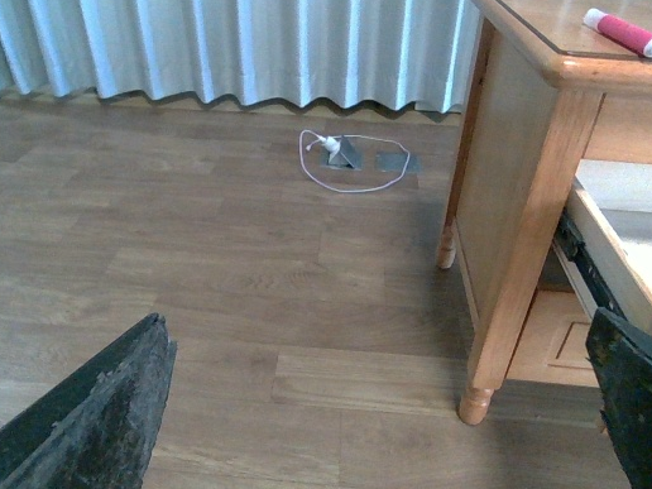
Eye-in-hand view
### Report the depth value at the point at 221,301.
That's 92.7 cm.

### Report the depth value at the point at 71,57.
That's 168.8 cm.

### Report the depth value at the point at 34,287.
That's 94.2 cm.

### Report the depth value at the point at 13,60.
That's 167.5 cm.

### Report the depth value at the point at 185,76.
That's 171.1 cm.

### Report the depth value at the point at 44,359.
That's 80.2 cm.

